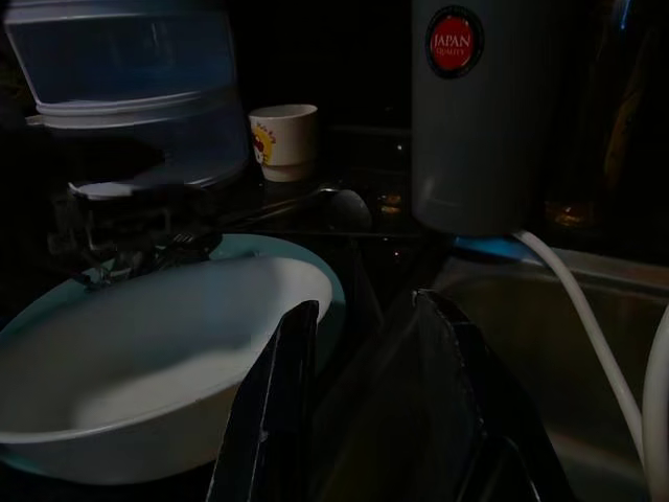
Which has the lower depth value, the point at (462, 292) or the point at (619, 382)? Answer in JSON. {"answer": "point at (619, 382)"}
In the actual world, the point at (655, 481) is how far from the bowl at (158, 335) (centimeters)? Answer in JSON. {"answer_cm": 26.7}
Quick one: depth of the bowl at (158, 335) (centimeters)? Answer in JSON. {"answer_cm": 25.5}
